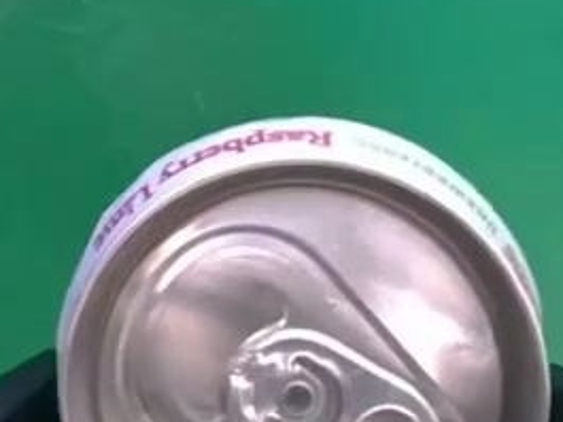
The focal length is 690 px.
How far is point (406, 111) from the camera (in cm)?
19.2
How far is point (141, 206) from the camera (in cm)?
8.6
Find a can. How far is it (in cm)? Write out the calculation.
Location: (302, 350)
Edge pixels: (60, 401), (543, 347)
Size in pixels = sqrt((543 - 60)^2 + (401 - 347)^2) = 486 px
Actual size: about 6.1 cm
Distance = focal length * actual size / size in pixels = 690 * 6.1 / 486 = 8.7 cm
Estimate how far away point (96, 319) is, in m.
0.087
